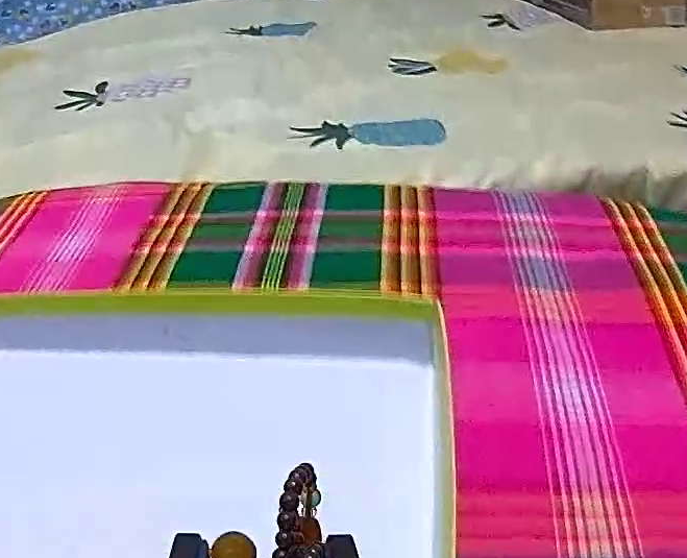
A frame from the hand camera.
* **the spot at (254, 19) camera range:** 121.8 cm
* **measured depth of the spot at (43, 139):** 75.7 cm
* **viewer distance to the spot at (664, 419):** 24.4 cm
* **front-most of the spot at (411, 17), the spot at (447, 255):** The spot at (447, 255)
* **the spot at (260, 504) → the spot at (447, 255) length:** 18.2 cm
* **the spot at (260, 504) depth:** 21.5 cm
* **the spot at (411, 17) to the spot at (664, 419) straight line:** 110.8 cm
* **depth to the spot at (528, 357):** 27.8 cm
